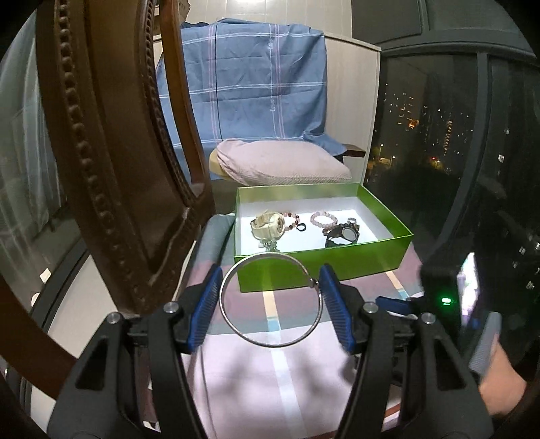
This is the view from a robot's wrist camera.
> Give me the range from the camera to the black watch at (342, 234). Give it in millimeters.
about 379 mm
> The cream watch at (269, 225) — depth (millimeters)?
about 371 mm
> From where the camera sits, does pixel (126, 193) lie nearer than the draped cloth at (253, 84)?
yep
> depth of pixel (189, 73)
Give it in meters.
about 0.827 m
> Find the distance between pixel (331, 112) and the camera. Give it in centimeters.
about 105.2 cm
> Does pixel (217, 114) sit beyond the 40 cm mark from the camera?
yep
